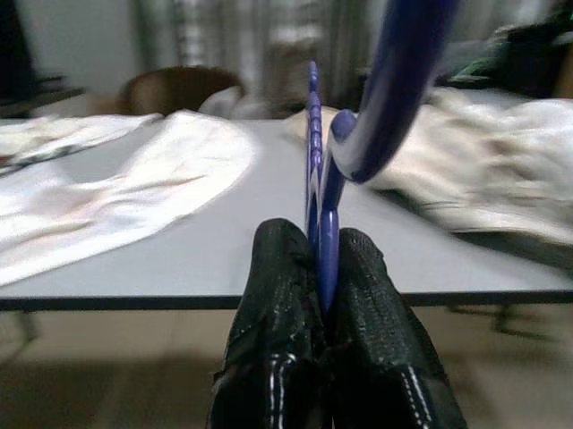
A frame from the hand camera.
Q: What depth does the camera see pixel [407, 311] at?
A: It's roughly 6.5 cm from the lens.
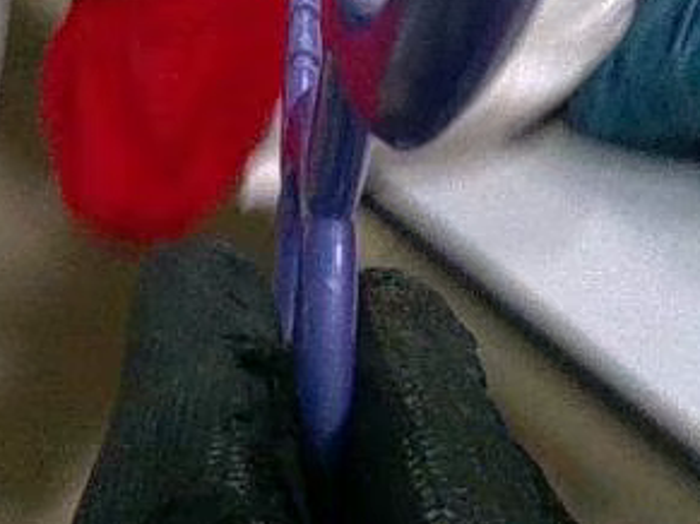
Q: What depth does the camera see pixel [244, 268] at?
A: It's roughly 8.1 cm from the lens.
